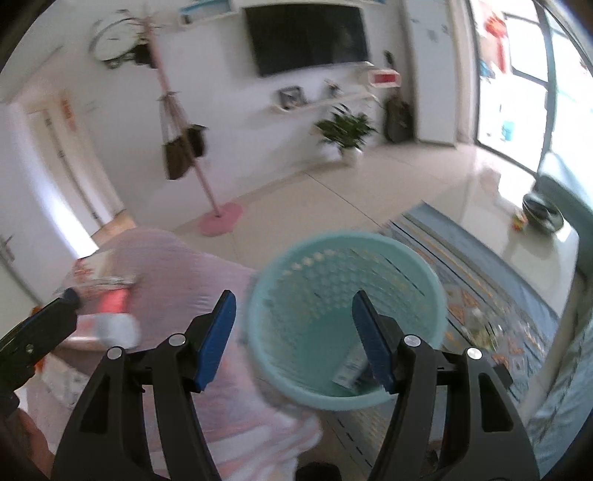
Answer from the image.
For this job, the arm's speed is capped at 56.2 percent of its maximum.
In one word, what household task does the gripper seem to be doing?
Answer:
Tidying
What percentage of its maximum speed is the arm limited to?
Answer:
The arm is limited to 56.2 percent of its maximum speed.
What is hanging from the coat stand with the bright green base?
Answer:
The coat stand's base is pink, not green, and a dark bag and a hat are among the things hanging from it.
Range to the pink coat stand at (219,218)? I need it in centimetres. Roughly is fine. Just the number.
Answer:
164
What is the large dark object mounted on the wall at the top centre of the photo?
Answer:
A flat-screen television
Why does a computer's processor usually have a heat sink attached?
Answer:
A heat sink draws heat away from the processor so that it does not overheat.
